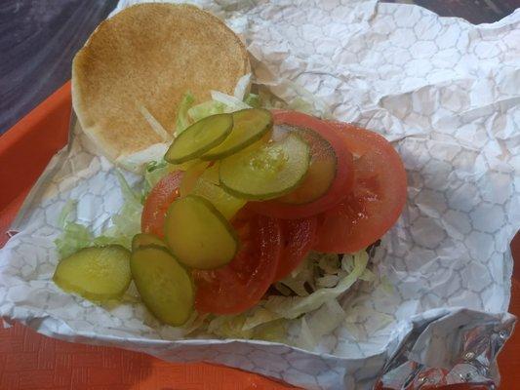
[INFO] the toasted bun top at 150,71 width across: 0.108m
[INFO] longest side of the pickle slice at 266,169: 0.046m
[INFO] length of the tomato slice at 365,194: 0.066m
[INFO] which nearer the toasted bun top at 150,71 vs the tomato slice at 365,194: the tomato slice
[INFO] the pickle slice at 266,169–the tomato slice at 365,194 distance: 0.069m
